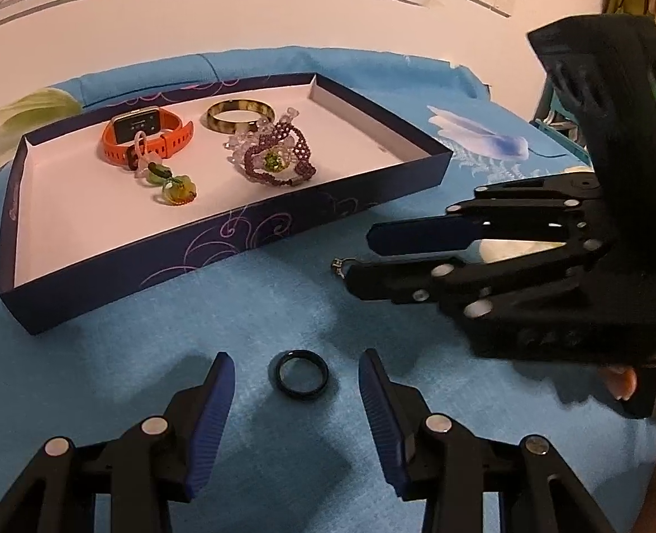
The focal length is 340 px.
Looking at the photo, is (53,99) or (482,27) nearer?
(53,99)

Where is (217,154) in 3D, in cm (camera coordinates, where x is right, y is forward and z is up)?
(-8.1, 23.8, 8.4)

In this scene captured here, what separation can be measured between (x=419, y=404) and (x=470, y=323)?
0.095 feet

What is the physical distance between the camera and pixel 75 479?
5.1cm

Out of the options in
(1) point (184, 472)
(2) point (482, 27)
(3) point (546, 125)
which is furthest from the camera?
(3) point (546, 125)

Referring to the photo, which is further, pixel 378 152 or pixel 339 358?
pixel 378 152

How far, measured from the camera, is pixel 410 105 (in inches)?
15.38

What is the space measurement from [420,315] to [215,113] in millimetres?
251

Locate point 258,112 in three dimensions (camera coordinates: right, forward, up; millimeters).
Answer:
(-64, 300, 147)

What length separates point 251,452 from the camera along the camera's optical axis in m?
0.11

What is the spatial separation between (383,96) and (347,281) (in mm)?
328

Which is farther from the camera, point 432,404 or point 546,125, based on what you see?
point 546,125

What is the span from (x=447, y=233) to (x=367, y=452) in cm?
10.8

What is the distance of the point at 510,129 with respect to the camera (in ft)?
1.39

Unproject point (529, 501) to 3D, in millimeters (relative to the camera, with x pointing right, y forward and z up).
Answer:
(43, 50, -48)

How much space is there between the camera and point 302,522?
95mm

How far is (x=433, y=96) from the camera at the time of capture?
0.45m

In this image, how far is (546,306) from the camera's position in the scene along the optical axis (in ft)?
0.29

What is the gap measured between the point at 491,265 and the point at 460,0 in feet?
1.94

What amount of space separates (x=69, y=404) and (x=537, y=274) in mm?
185

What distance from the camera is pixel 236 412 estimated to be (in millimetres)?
120

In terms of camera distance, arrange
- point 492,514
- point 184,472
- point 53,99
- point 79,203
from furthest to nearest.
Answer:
1. point 53,99
2. point 79,203
3. point 492,514
4. point 184,472

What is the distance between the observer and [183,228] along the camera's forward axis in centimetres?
13.9
